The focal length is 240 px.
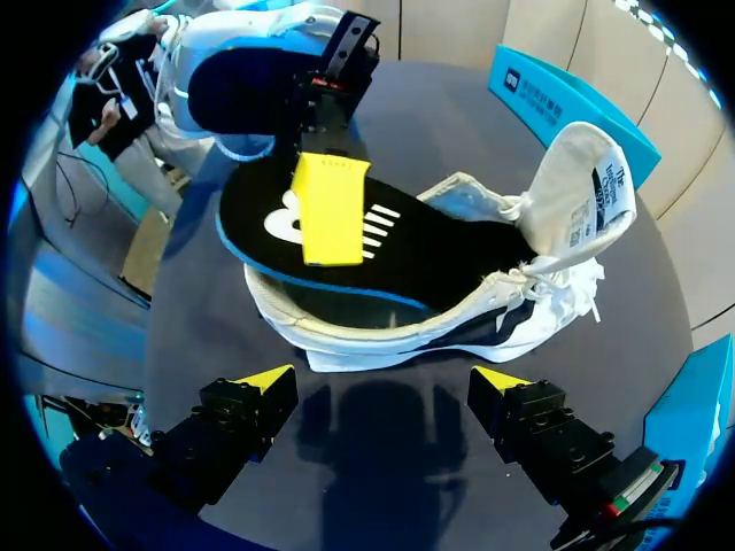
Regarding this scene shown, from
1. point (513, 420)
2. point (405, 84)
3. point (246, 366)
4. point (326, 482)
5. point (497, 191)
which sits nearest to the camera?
point (513, 420)

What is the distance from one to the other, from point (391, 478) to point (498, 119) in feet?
1.850

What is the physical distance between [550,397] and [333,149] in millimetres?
116

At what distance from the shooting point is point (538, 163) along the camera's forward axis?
301 mm

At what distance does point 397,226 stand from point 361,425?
0.155 meters

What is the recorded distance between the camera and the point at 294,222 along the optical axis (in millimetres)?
83

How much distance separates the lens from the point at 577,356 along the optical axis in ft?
0.603

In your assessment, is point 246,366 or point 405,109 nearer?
point 246,366

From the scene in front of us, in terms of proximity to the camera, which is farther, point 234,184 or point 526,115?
point 526,115

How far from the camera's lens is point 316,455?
15.7cm

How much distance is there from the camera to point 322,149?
76 mm

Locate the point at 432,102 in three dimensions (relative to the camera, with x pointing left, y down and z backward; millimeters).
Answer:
(-95, -351, -370)

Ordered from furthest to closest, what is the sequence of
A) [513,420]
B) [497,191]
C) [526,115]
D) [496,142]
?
[526,115], [496,142], [497,191], [513,420]

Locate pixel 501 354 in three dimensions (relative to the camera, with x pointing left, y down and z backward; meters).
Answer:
(-0.093, 0.057, -0.170)

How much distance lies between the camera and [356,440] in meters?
0.164

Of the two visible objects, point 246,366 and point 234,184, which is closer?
point 234,184

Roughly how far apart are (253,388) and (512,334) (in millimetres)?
161

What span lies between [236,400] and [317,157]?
8.6cm

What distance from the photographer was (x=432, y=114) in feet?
1.140

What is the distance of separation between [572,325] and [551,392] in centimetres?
19.6

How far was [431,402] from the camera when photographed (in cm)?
17.6

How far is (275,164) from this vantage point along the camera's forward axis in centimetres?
8.7

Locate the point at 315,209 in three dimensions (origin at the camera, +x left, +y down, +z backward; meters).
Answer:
(0.023, -0.025, -0.077)
